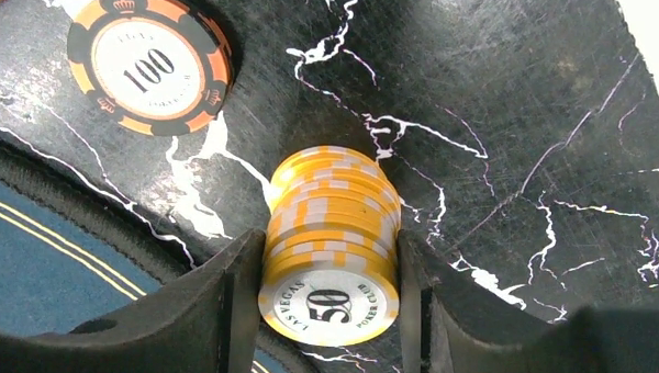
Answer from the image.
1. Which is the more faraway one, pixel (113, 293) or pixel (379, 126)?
pixel (113, 293)
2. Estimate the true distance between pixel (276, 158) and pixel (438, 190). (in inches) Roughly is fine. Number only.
2
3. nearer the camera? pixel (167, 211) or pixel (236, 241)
pixel (236, 241)
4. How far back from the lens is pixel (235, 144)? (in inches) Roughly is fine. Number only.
6
